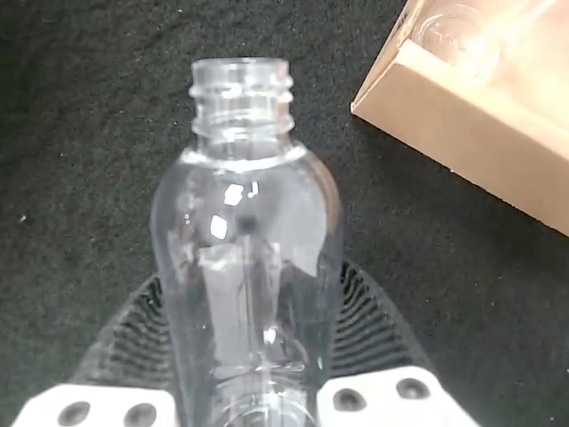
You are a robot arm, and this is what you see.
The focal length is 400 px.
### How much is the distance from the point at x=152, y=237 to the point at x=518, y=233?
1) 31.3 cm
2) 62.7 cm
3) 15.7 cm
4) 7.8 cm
3

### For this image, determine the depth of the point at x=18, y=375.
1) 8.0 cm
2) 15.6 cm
2

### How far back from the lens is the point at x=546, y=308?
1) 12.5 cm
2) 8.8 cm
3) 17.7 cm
3

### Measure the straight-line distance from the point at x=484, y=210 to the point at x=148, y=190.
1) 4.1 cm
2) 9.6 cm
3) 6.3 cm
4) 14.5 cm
4

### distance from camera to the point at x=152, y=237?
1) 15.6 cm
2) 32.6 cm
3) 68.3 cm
1

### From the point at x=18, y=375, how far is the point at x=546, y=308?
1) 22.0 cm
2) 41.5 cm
1

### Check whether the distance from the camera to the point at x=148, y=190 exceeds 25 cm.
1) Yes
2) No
2

